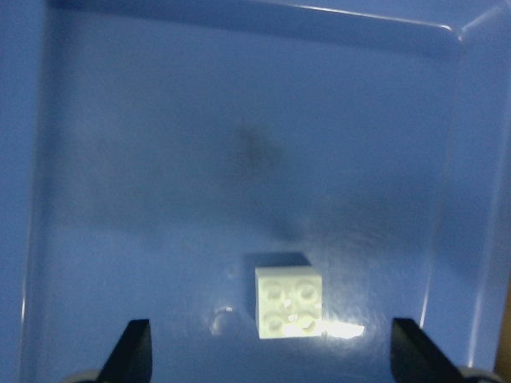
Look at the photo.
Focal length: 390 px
remaining fingertip advance to the blue tray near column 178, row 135? Give it in cm. Answer in JSON.
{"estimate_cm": 6.7}
How should I move — left/right, up/down — so the gripper aims at the blue tray? Give it in cm. Answer in JSON. Count right and down as positive.
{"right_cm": -4.8, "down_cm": -7.7}
What lateral correction lines the TCP up with the block? Give it in cm. Answer in JSON. Positive means right.
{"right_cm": 1.2}
How far must you still advance to be level with the block? Give it in cm. Answer in JSON.
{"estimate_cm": 4.7}
